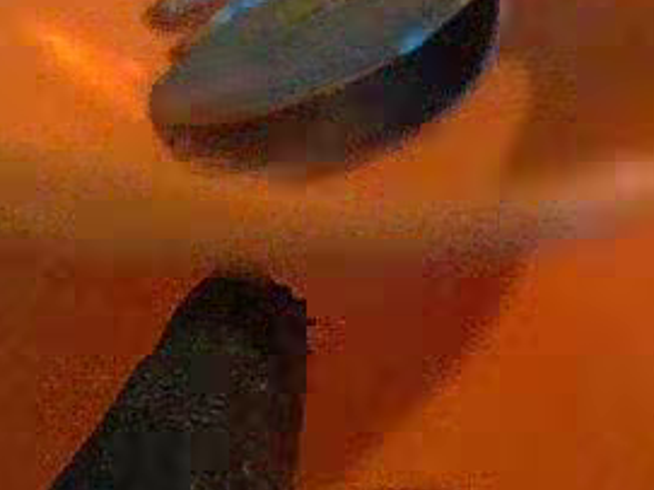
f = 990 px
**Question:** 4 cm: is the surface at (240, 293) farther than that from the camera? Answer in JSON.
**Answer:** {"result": true}

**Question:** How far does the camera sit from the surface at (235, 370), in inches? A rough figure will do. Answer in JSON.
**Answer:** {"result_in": 3}

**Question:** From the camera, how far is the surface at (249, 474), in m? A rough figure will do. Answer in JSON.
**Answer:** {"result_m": 0.08}

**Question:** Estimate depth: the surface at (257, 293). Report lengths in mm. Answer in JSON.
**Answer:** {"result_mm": 94}

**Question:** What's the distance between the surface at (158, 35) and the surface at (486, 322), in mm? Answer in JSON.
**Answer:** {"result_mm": 82}

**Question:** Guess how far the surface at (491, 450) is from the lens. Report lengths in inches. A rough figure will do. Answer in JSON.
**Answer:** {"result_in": 5}

